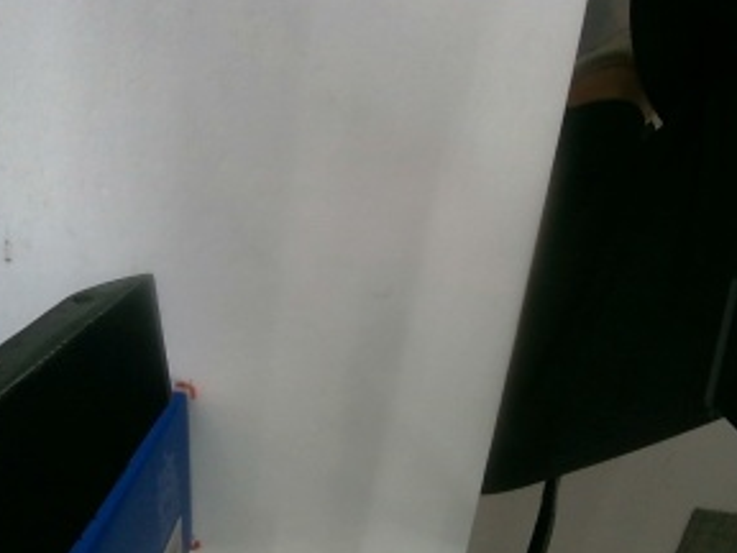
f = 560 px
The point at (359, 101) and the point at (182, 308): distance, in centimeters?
11.7 cm.
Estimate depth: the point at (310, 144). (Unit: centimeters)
21.9 cm.
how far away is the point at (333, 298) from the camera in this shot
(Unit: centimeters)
24.2 cm.
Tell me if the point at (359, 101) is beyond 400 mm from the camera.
No.
